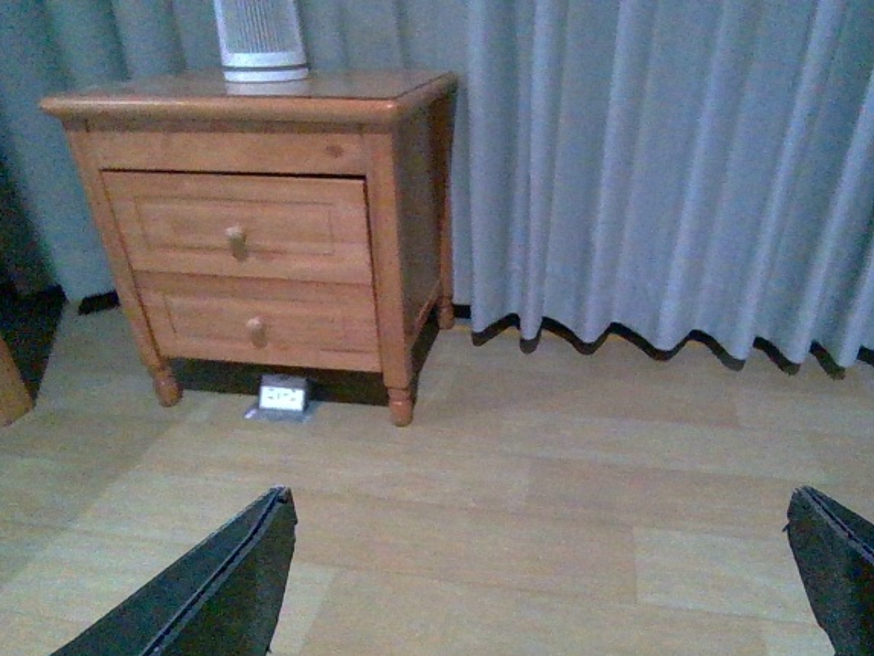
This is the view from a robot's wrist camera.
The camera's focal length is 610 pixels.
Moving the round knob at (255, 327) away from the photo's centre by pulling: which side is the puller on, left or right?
left
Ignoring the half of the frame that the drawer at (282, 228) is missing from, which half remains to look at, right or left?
left
